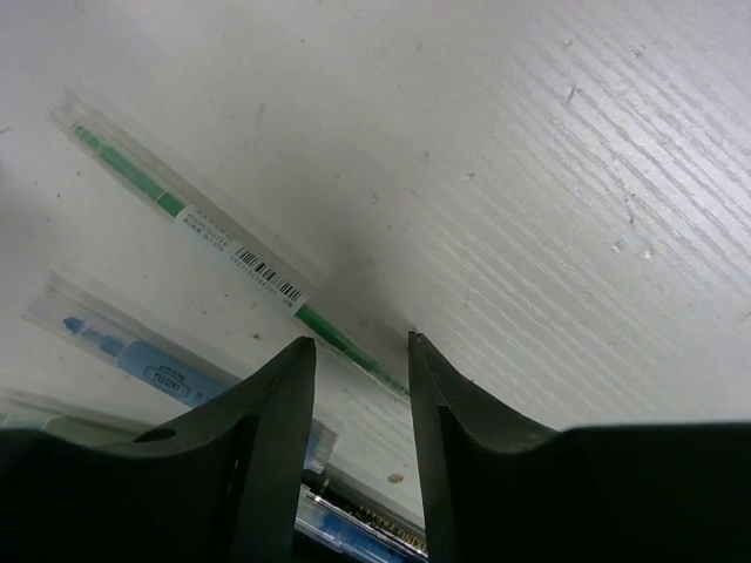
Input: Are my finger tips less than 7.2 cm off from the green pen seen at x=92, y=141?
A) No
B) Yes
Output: A
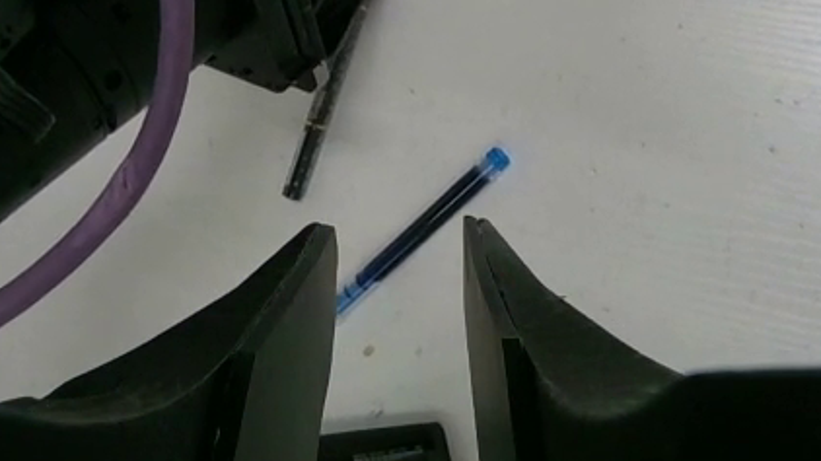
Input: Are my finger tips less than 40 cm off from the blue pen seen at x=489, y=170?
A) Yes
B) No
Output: A
